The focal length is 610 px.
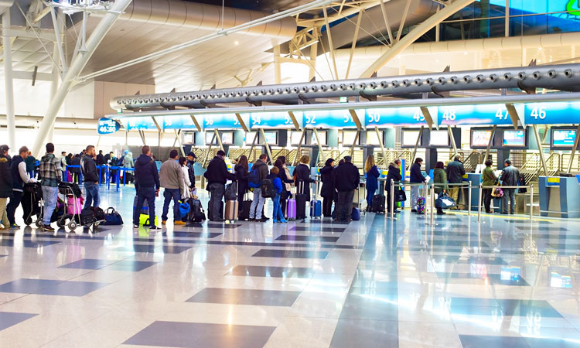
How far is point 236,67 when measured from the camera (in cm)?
2978

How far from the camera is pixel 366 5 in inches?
972

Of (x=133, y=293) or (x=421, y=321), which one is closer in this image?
(x=421, y=321)

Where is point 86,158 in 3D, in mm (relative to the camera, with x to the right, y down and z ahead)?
(-4301, -335, 12961)

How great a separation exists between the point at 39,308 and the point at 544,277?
5675mm

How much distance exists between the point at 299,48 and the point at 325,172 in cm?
1650

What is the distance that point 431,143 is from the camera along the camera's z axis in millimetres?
19984

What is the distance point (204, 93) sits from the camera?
21.1 meters

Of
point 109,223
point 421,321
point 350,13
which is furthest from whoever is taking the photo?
point 350,13

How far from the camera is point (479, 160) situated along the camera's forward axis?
22.8 metres

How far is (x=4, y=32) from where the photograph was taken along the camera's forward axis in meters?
21.3

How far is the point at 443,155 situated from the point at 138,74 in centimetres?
1515

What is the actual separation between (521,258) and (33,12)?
19515 millimetres

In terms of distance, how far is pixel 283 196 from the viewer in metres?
14.9

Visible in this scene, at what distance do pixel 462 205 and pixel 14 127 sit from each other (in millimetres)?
16395

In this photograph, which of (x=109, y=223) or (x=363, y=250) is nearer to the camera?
(x=363, y=250)

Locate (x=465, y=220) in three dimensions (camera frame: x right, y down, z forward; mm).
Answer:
(4364, 1166, 15297)

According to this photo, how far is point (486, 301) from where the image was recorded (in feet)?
19.8

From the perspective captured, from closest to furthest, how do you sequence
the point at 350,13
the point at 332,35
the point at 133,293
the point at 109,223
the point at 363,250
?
the point at 133,293 → the point at 363,250 → the point at 109,223 → the point at 350,13 → the point at 332,35

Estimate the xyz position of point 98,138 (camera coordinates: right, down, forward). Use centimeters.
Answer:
(-1446, -272, 4638)

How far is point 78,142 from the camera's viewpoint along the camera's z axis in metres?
47.9

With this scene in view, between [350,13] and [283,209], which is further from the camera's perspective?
[350,13]

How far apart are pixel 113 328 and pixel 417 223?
410 inches
